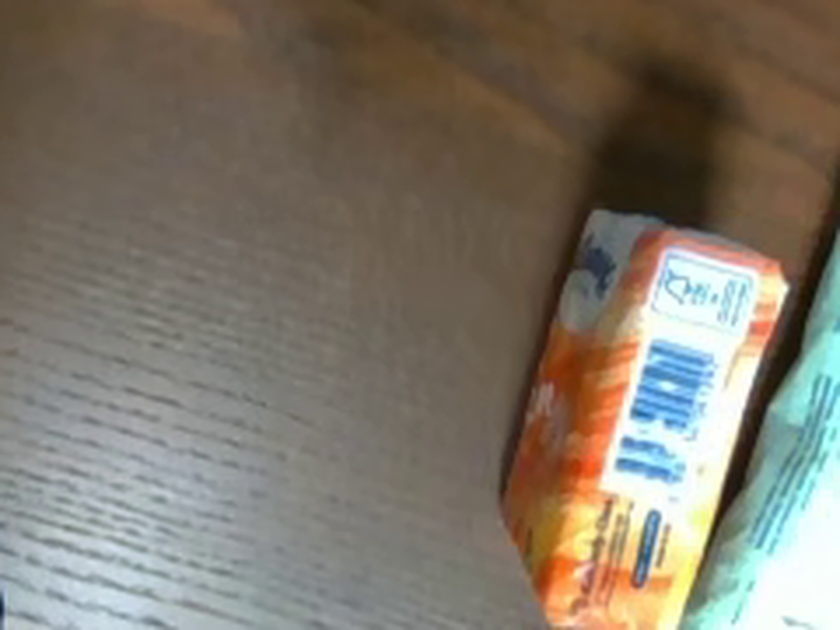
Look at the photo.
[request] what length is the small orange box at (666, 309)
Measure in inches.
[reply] About 2.9 inches.
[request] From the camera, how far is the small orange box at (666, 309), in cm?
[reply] About 20.3 centimeters.
